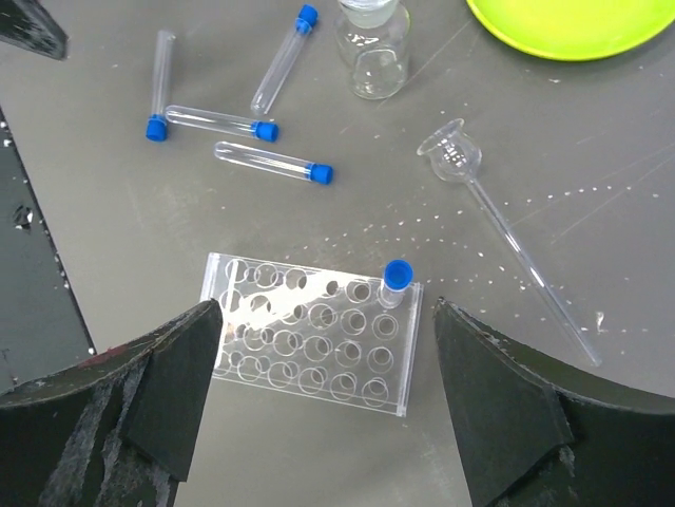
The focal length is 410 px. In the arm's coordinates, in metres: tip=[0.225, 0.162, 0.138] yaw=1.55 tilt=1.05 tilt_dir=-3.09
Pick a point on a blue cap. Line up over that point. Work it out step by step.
Blue cap: pixel (397, 271)
Spot straight below the gripper: (351, 320)
Gap right in the picture ≈ 0.028 m
Gap up in the picture ≈ 0.021 m
Picture right, in the arm's axes = (cos(yaw), sin(yaw)) = (cos(1.55), sin(1.55)) = (0.021, 1.000)
Picture up, in the arm's axes = (-sin(yaw), cos(yaw)) = (-1.000, 0.021)
Move = gap right · picture right + gap up · picture up = 0.028 · (0.021, 1.000) + 0.021 · (-1.000, 0.021) = (-0.020, 0.028) m
Target = tip + move = (0.225, 0.162) + (-0.020, 0.028) = (0.205, 0.190) m
Length of the move = √((-0.020)² + 0.028²) = 0.034 m
Lined up before moving (within 0.02 m)? 0.034 ≥ 0.02, so no
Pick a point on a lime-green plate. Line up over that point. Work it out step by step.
Lime-green plate: pixel (546, 29)
Spot straight below the gripper: (351, 320)
Gap right in the picture ≈ 0.134 m
Gap up in the picture ≈ 0.194 m
Picture right, in the arm's axes = (cos(yaw), sin(yaw)) = (cos(1.55), sin(1.55)) = (0.021, 1.000)
Picture up, in the arm's axes = (-sin(yaw), cos(yaw)) = (-1.000, 0.021)
Move = gap right · picture right + gap up · picture up = 0.134 · (0.021, 1.000) + 0.194 · (-1.000, 0.021) = (-0.191, 0.138) m
Target = tip + move = (0.225, 0.162) + (-0.191, 0.138) = (0.034, 0.300) m
Length of the move = √((-0.191)² + 0.138²) = 0.236 m
Lined up before moving (within 0.02 m)? 0.236 ≥ 0.02, so no
